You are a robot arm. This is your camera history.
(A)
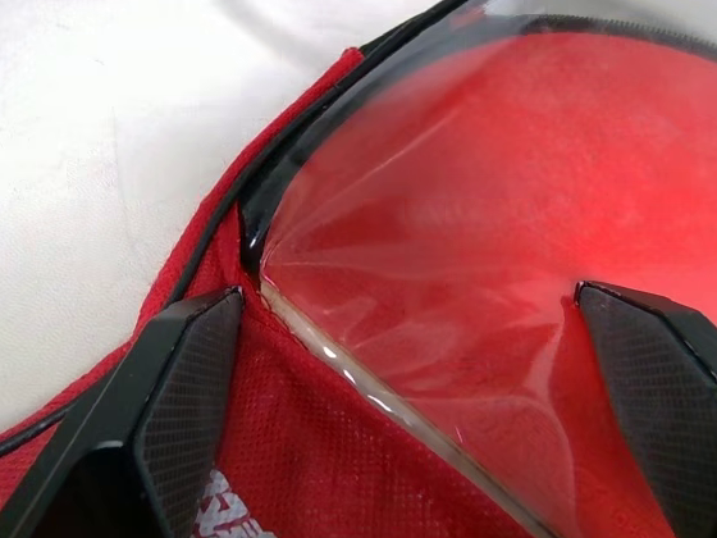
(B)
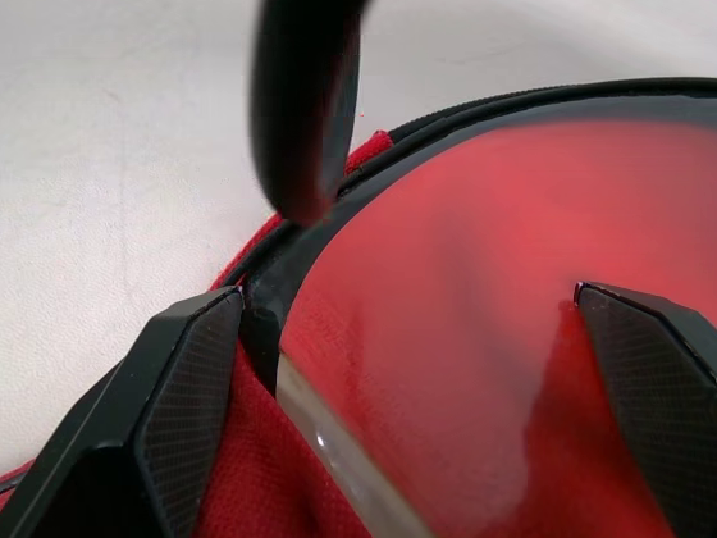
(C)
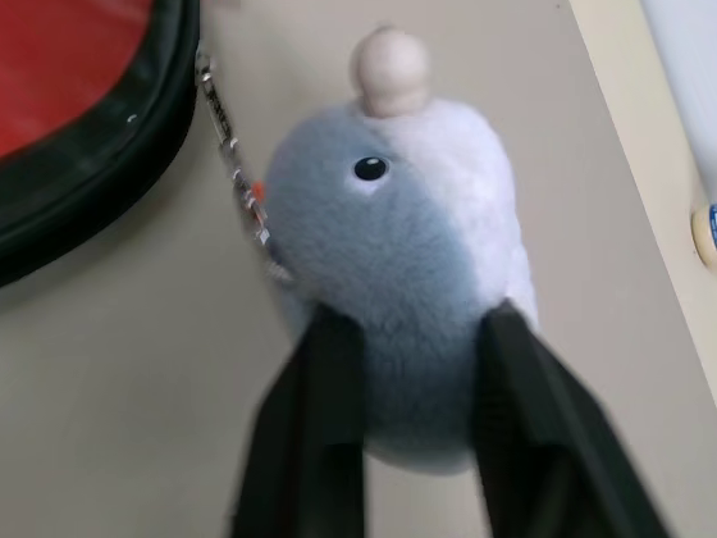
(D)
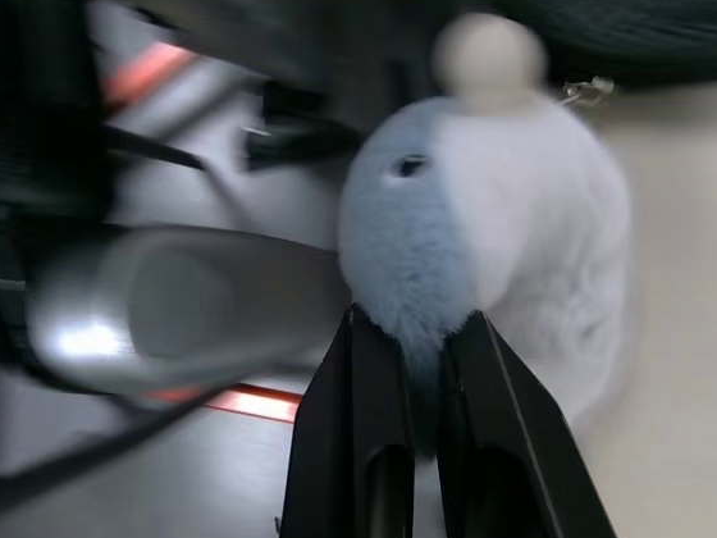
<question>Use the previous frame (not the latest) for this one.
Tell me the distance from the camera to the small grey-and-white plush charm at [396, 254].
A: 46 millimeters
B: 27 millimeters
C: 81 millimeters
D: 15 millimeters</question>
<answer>C</answer>
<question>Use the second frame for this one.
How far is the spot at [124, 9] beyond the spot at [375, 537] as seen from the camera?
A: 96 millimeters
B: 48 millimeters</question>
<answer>A</answer>
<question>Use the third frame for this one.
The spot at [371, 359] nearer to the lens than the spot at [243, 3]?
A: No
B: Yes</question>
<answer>B</answer>
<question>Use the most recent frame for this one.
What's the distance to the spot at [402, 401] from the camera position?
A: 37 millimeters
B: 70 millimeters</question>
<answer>B</answer>
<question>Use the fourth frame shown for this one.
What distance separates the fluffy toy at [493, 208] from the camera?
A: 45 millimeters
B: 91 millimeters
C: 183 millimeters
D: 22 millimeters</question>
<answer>B</answer>
